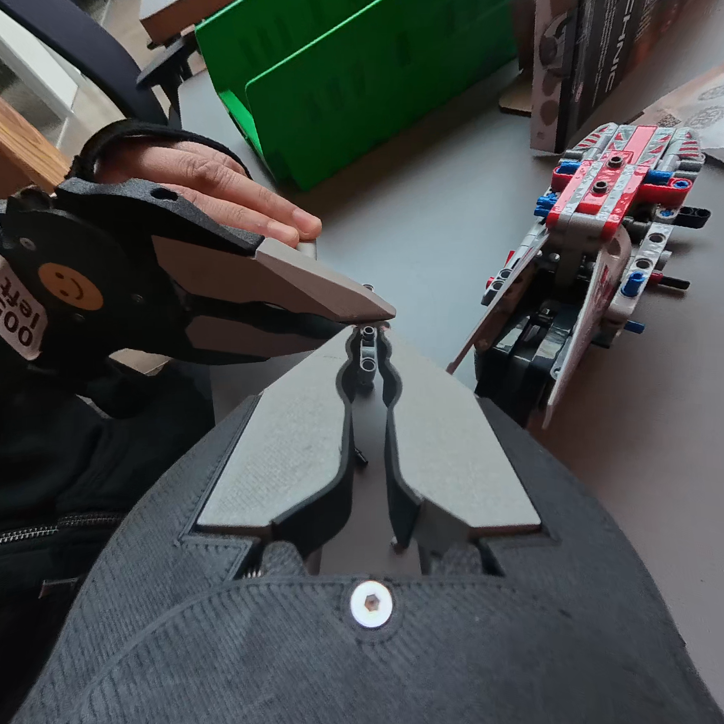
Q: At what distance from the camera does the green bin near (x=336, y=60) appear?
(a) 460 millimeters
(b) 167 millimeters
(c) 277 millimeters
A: (c)
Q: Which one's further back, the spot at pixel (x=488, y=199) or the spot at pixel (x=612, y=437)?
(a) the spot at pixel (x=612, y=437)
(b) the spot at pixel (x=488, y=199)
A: (b)
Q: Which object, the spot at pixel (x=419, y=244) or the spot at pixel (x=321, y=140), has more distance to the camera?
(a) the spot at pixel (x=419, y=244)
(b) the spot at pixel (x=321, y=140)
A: (b)
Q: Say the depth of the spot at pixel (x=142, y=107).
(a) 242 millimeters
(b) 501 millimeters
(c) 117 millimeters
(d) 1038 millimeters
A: (d)
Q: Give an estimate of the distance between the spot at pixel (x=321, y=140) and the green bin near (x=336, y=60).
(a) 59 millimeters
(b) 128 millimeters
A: (a)
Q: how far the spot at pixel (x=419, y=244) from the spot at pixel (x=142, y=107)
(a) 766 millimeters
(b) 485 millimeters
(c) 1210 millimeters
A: (c)
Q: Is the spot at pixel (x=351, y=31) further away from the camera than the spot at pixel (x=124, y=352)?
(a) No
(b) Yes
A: (a)
